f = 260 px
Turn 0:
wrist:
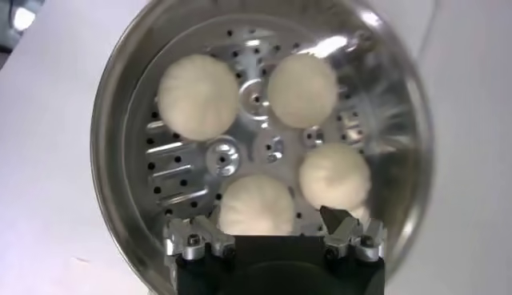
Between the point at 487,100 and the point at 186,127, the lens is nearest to the point at 186,127.
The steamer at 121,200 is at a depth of 0.20 m.
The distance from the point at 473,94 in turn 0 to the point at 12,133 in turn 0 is 0.66 m.
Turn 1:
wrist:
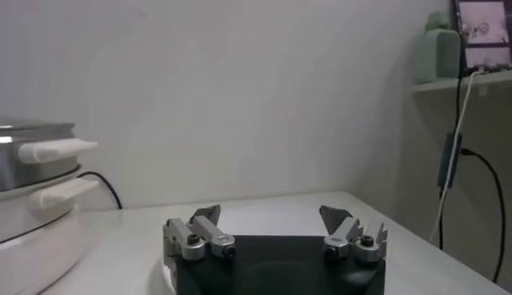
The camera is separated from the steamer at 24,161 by 0.31 m.
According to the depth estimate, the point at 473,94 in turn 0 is 0.41 m from the camera.
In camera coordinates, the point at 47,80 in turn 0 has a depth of 0.35 m.
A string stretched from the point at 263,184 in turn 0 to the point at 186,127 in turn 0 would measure 0.09 m.
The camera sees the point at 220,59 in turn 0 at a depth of 0.27 m.
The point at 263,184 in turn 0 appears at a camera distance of 0.24 m.
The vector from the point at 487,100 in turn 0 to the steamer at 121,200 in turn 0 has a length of 0.50 m.
